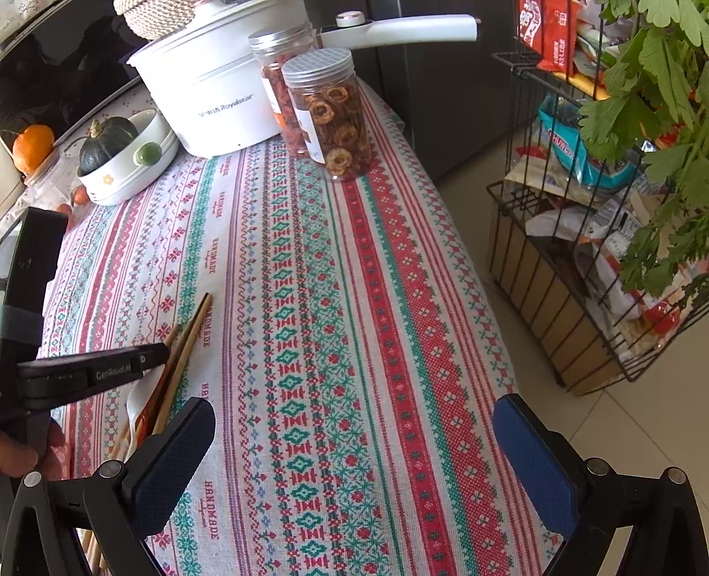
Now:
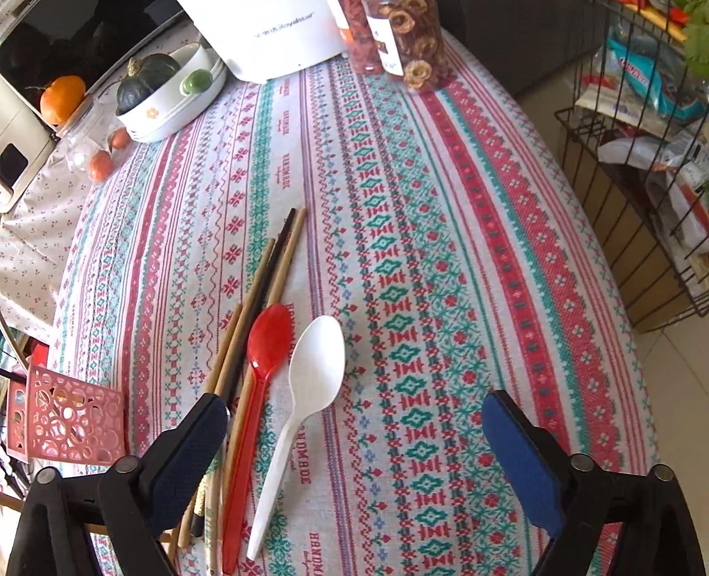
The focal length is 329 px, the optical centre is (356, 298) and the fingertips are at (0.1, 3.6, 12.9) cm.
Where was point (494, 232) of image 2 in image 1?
[386, 326]
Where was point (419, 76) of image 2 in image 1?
[340, 164]
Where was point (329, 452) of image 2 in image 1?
[229, 490]
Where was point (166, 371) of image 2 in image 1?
[106, 430]
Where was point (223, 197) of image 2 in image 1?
[160, 275]
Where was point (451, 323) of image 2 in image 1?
[338, 411]
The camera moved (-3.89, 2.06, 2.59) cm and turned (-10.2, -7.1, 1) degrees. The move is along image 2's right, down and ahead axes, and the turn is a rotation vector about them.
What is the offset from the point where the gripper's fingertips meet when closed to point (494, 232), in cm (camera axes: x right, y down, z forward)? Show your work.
Match in image 1: (386, 326)
Lens distortion: too large to triangulate
Estimated depth ≈ 18.6 cm
Right of the camera ≈ 8.5 cm
Down from the camera ≈ -4.0 cm
From the fingertips = (right, down, depth) − fingertips = (8.5, -4.0, 18.6) − (0.1, 3.6, 12.9) = (8.4, -7.6, 5.7) cm
Would closing now pinch that exact spot? no
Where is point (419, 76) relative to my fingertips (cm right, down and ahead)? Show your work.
Match in image 1: (340, 164)
Lens distortion: too large to triangulate
Estimated depth ≈ 23.7 cm
Right of the camera ≈ 5.6 cm
Down from the camera ≈ -19.6 cm
From the fingertips = (right, down, depth) − fingertips = (5.6, -19.6, 23.7) − (0.1, 3.6, 12.9) = (5.5, -23.2, 10.8) cm
Would closing now pinch that exact spot? no
